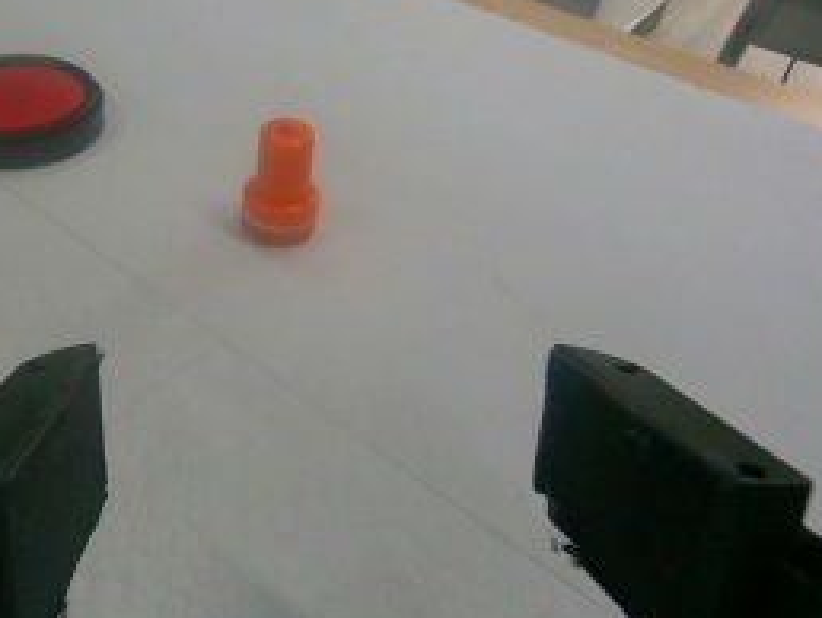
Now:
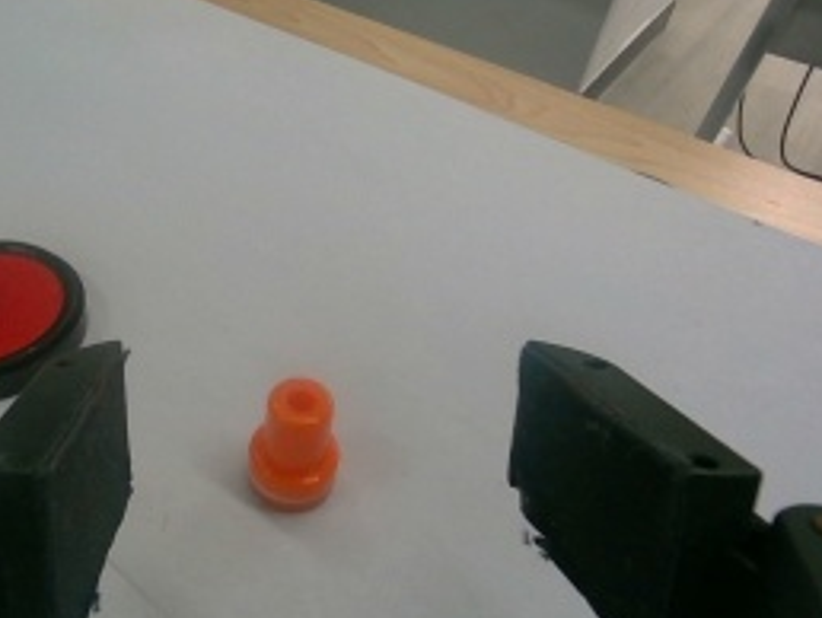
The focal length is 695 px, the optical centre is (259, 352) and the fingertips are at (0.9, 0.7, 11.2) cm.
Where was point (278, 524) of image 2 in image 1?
[268, 252]
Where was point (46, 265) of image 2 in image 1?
[71, 74]
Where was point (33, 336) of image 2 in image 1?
[58, 117]
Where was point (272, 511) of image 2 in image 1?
[264, 244]
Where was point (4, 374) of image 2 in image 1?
[33, 141]
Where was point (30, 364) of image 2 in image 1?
[58, 137]
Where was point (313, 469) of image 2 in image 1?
[295, 200]
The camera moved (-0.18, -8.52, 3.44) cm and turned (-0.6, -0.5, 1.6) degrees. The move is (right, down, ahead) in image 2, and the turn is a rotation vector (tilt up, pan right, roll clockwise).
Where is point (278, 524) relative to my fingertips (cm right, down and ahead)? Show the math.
Match in image 1: (268, 252)
Lens distortion: small
Corrected for the turn = (268, 252) rotated by (0.6, 0.5, -1.6) degrees = (271, 244)
Disparity in y = 244 - 524 = -280 px
Pixels from centre = 244 - 352 = -108 px
Depth = (focal length * move down - pixels from centre * move ahead) / disparity = (695 * (-8.52) - (-108) * 3.44) / (-280) = (-5921.4 - (-371.52)) / (-280) = -5549.88 / (-280) = 19.8 cm
Right of the camera = (x - centre x) * depth / focal length = (278 - 259) * 19.8 / 695 = 0.5 cm
Down from the camera = (y - centre y) * depth / focal length = (524 - 352) * 19.8 / 695 = 4.9 cm
From the fingertips = (right, down, depth) - fingertips = (0.5, 4.9, 19.8) - (0.9, 0.7, 11.2) = (-0.4, 4.2, 8.6) cm
If I closed now, would that point be between the fingertips? no
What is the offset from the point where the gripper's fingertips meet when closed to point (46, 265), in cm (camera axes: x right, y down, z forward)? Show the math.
Match in image 1: (71, 74)
Lens distortion: small
Corrected for the turn = (71, 74) rotated by (0.6, 0.5, -1.6) degrees = (69, 71)
Disparity in y = 71 - 265 = -194 px
Pixels from centre = 71 - 352 = -281 px
Depth = (focal length * move down - pixels from centre * move ahead) / disparity = (695 * (-8.52) - (-281) * 3.44) / (-194) = (-5921.4 - (-966.64)) / (-194) = -4954.76 / (-194) = 25.5 cm
Right of the camera = (x - centre x) * depth / focal length = (46 - 259) * 25.5 / 695 = -7.8 cm
Down from the camera = (y - centre y) * depth / focal length = (265 - 352) * 25.5 / 695 = -3.2 cm
From the fingertips = (right, down, depth) - fingertips = (-7.8, -3.2, 25.5) - (0.9, 0.7, 11.2) = (-8.7, -3.9, 14.3) cm
If I closed now, would that point be between the fingertips? no
